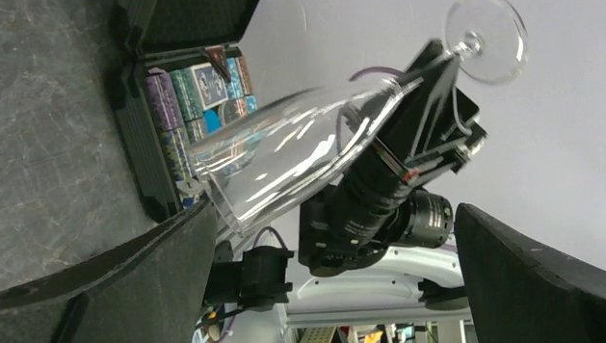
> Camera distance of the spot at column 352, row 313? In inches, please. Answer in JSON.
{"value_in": 37.2}
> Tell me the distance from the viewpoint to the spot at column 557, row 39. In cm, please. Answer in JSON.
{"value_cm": 71.8}
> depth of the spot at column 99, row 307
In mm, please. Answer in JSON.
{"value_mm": 79}
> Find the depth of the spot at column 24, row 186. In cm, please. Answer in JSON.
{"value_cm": 40.8}
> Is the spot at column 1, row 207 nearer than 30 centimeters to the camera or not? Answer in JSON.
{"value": false}
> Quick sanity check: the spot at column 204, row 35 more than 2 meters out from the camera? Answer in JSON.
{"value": false}
